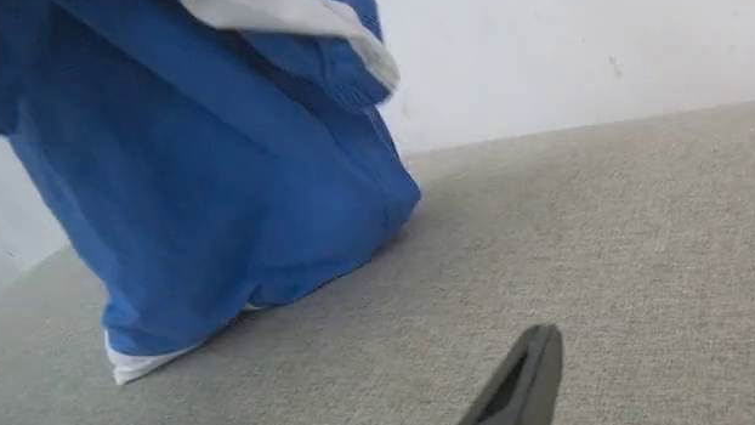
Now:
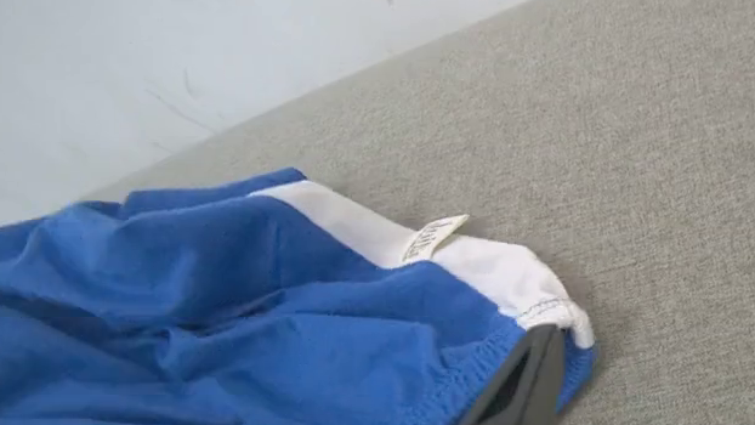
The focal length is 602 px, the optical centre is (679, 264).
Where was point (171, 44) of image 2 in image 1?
[408, 65]
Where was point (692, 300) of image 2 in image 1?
out of view
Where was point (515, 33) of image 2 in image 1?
out of view
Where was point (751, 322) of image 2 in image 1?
out of view
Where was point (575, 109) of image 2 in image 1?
out of view
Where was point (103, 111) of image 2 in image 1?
hidden
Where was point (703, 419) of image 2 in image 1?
out of view
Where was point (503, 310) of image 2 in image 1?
out of view
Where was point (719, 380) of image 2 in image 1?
out of view
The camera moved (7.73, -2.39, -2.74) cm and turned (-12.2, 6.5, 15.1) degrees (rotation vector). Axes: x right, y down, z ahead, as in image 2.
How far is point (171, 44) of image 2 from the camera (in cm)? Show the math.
Same point in image 1: (408, 65)
Lens distortion: too large to triangulate
Depth ≈ 51.3 cm
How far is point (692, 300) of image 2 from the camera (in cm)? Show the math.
Same point in image 1: out of view, so can't triangulate
Depth ≈ 19.6 cm
